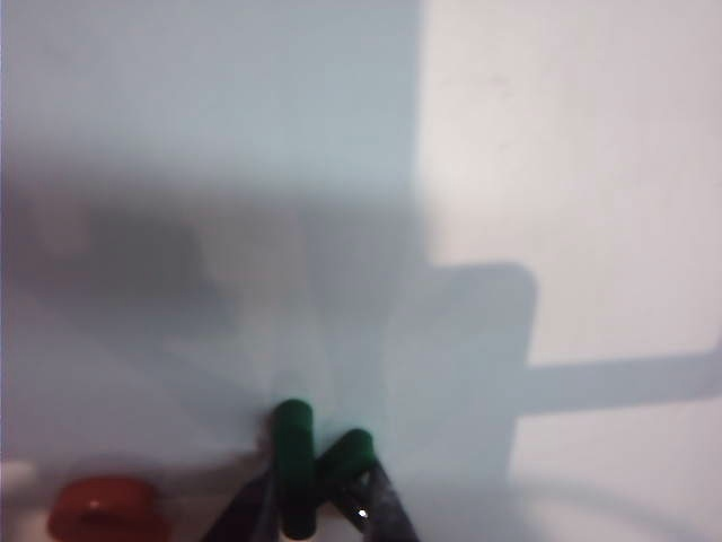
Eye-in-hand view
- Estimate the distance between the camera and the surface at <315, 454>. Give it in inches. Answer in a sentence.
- Relative to the camera, the surface at <315, 454> sits at a depth of 4 inches.
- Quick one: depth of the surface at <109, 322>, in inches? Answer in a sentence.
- In this image, the depth of the surface at <109, 322> is roughly 3 inches.
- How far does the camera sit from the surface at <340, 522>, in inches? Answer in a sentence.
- The camera sees the surface at <340, 522> at a depth of 4 inches.
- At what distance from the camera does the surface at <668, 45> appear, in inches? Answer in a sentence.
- The distance between the camera and the surface at <668, 45> comes out to 3 inches.
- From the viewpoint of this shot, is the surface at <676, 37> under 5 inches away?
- Yes.
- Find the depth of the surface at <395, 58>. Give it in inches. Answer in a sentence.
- The estimated depth of the surface at <395, 58> from the camera is 3 inches.
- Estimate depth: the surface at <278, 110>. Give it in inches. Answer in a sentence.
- Relative to the camera, the surface at <278, 110> sits at a depth of 3 inches.
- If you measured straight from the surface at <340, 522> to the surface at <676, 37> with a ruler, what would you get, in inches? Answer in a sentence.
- The segment joining the surface at <340, 522> and the surface at <676, 37> has a length of 4 inches.
